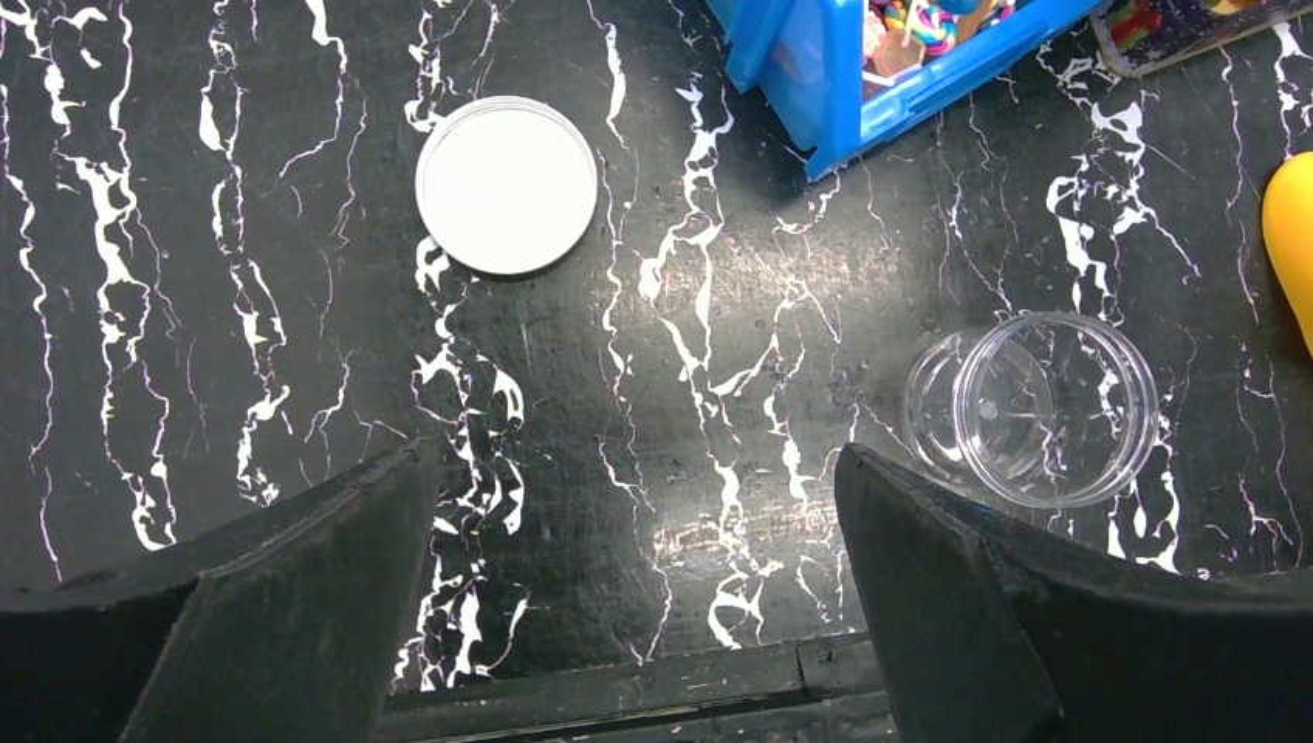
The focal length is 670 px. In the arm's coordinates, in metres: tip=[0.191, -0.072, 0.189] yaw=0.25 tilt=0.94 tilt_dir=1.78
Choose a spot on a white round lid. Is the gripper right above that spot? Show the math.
White round lid: pixel (508, 166)
Where the gripper would land: (617, 435)
Gap right in the image ≈ -0.054 m
Gap up in the image ≈ 0.129 m
Image right, in the arm's axes = (cos(yaw), sin(yaw)) = (cos(0.25), sin(0.25)) = (0.969, 0.247)
Image up, in the arm's axes = (-sin(yaw), cos(yaw)) = (-0.247, 0.969)
Move = gap right × image right + gap up × image up = -0.054 × (0.969, 0.247) + 0.129 × (-0.247, 0.969) = (-0.084, 0.112) m
Target = tip + move = (0.191, -0.072) + (-0.084, 0.112) = (0.107, 0.040) m
Distance to move = √((-0.084)² + 0.112²) = 0.140 m
Lined up (within 0.02 m)? 0.140 ≥ 0.02, so no
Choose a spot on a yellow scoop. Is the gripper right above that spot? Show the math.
Yellow scoop: pixel (1278, 236)
Where the gripper would land: (617, 435)
Gap right in the image ≈ 0.339 m
Gap up in the image ≈ 0.102 m
Image right, in the arm's axes = (cos(yaw), sin(yaw)) = (cos(0.25), sin(0.25)) = (0.969, 0.247)
Image up, in the arm's axes = (-sin(yaw), cos(yaw)) = (-0.247, 0.969)
Move = gap right × image right + gap up × image up = 0.339 × (0.969, 0.247) + 0.102 × (-0.247, 0.969) = (0.303, 0.183) m
Target = tip + move = (0.191, -0.072) + (0.303, 0.183) = (0.494, 0.111) m
Distance to move = √(0.303² + 0.183²) = 0.354 m
Lined up (within 0.02 m)? 0.354 ≥ 0.02, so no
